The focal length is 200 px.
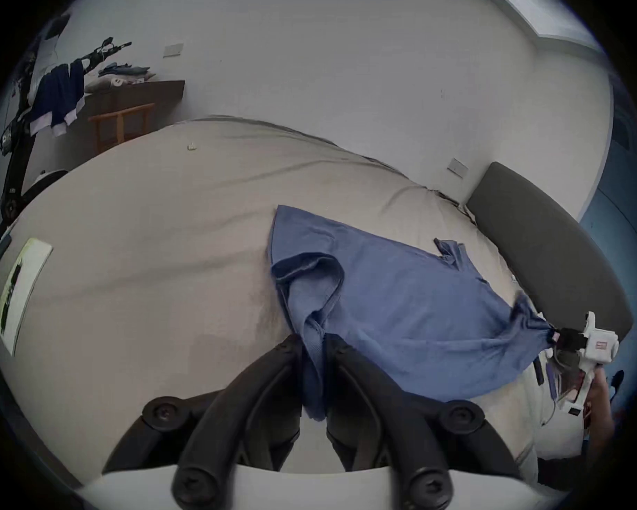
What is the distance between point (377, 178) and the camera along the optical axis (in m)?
0.82

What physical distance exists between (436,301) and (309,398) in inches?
12.05

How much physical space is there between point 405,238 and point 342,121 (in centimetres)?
93.5

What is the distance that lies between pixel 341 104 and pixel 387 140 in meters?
0.37

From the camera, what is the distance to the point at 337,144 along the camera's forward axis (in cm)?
111.6

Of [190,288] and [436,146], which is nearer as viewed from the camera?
[190,288]

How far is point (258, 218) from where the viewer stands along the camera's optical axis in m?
0.34

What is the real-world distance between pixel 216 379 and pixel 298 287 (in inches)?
5.43

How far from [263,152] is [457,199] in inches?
57.55

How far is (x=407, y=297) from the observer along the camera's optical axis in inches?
11.51

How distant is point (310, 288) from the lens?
0.774 feet

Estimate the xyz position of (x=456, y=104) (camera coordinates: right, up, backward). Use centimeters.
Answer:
(89.6, 96.0, -81.2)

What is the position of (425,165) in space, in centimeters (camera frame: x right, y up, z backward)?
(73.8, 61.6, -114.6)

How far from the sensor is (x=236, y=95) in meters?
0.89

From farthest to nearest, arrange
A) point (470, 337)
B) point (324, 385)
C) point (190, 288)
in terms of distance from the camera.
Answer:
point (470, 337) → point (190, 288) → point (324, 385)

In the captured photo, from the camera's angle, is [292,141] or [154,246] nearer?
[154,246]

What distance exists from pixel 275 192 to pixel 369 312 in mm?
321

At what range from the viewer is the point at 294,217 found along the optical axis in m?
0.35

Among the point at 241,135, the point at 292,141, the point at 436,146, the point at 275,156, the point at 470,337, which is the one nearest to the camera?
the point at 470,337

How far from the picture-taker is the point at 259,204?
373 millimetres

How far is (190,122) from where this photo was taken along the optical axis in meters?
0.71

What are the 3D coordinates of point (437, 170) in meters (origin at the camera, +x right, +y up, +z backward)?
(0.849, 0.593, -1.154)

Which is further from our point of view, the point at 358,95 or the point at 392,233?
the point at 358,95
